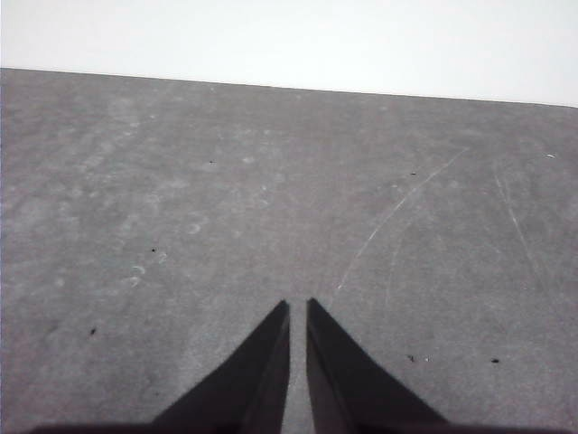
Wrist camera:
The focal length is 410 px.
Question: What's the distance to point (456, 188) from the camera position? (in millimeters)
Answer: Depth: 437 mm.

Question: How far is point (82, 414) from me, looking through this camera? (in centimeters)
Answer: Maybe 20.9 cm.

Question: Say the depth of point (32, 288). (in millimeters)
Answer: 276 mm, roughly.

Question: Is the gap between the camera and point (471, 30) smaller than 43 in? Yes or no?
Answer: Yes

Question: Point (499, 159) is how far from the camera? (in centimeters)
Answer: Estimated at 50.9 cm.

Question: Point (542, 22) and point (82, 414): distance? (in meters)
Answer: Somewhere around 0.742 m.

